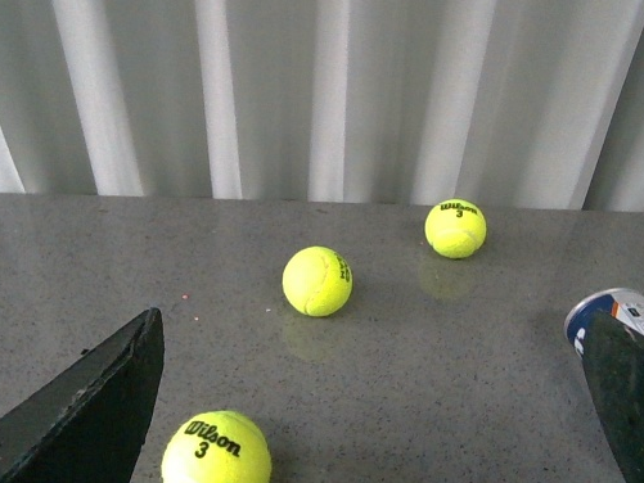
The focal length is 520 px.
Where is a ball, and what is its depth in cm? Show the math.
Position in the image: (215, 459)
Opposite edges: (162, 467), (270, 467)
Size in the image = 270 − 162 = 108 px
True size ≈ 6.6 cm
Distance from the camera = focal length × true size / size in the image = 520 × 6.6 / 108 = 31.8 cm
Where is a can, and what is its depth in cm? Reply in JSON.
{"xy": [626, 305], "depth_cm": 40.0}
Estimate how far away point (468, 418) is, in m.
0.413
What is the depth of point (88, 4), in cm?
56.4
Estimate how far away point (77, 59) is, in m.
0.599
